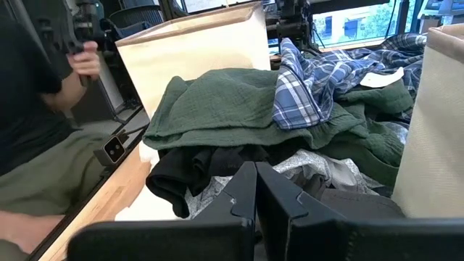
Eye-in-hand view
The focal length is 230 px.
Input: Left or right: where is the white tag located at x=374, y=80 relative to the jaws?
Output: Should be right.
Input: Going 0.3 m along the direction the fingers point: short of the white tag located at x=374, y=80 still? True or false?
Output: false
